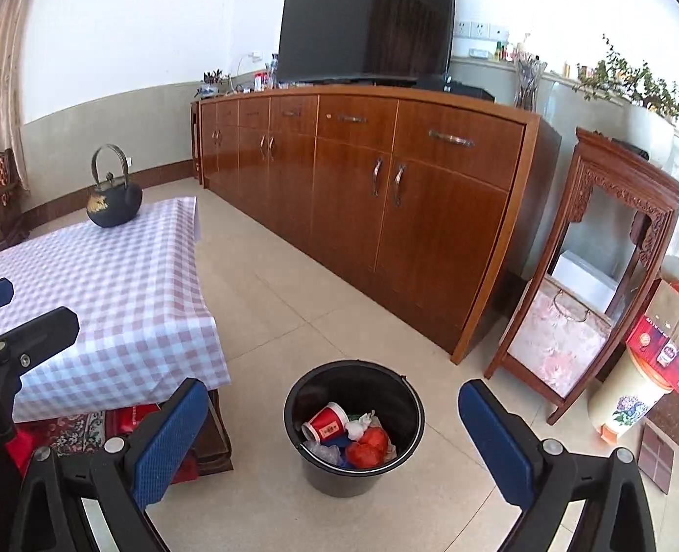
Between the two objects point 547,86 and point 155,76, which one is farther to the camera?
point 155,76

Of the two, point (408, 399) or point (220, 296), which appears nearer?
point (408, 399)

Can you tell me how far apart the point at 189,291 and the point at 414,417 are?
427mm

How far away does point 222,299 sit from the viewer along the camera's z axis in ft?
3.525

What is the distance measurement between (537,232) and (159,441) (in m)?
1.194

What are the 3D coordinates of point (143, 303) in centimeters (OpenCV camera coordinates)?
(-25.5, 3.3, 33.0)

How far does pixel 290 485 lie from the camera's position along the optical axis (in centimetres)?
53.4

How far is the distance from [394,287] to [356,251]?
204 millimetres

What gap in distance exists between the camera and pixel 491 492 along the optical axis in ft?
1.694

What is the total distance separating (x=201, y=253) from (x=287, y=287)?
52.4 centimetres

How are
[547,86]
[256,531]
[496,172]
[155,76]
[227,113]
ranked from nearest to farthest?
1. [256,531]
2. [496,172]
3. [547,86]
4. [227,113]
5. [155,76]

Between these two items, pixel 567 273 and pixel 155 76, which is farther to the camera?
pixel 155 76

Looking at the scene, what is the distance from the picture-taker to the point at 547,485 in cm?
4.6

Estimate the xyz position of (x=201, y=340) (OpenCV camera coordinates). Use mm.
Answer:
(-166, 76, 329)

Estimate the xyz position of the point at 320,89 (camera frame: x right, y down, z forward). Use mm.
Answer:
(-65, -699, 971)

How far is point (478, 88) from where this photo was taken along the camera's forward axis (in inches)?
25.85

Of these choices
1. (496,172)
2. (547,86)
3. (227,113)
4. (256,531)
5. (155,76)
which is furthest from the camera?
(155,76)

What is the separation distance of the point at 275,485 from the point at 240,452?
0.119 m

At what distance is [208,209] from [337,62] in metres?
1.250

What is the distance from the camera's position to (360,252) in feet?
3.611

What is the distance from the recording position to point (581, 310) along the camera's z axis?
62.9 centimetres

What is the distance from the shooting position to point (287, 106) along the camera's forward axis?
1.145m

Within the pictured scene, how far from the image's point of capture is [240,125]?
1.508 meters
